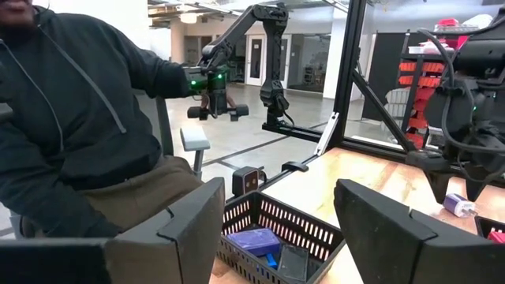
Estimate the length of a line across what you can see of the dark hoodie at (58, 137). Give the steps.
Physical size: about 36.4 cm
Edges: (17, 212), (118, 30)
Apparent size = sqrt((118 - 17)^2 + (212 - 30)^2) = 208 px
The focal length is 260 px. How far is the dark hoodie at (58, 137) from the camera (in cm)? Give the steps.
Depth = focal length * physical size / apparent size = 260 * 36.4 / 208 = 45.5 cm
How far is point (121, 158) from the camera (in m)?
0.48
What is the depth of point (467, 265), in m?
0.05
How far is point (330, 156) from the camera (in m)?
0.71
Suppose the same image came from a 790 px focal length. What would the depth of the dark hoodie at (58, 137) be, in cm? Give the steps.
Depth = focal length * physical size / apparent size = 790 * 36.4 / 208 = 138.2 cm
